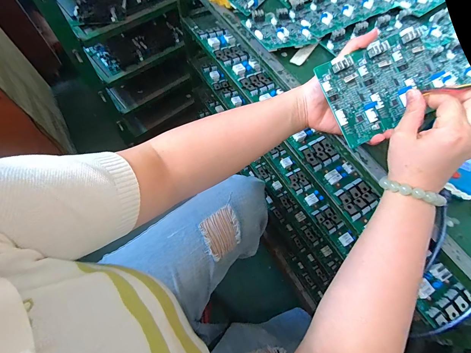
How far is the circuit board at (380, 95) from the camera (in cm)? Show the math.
Edges: (331, 109), (433, 63)
Physical size ≈ 13.5 cm
Size in the image = √((433 - 331)² + (109 - 63)²) = 112 px
Focal length ≈ 260 px
Distance = focal length × physical size / size in the image = 260 × 13.5 / 112 = 31.3 cm
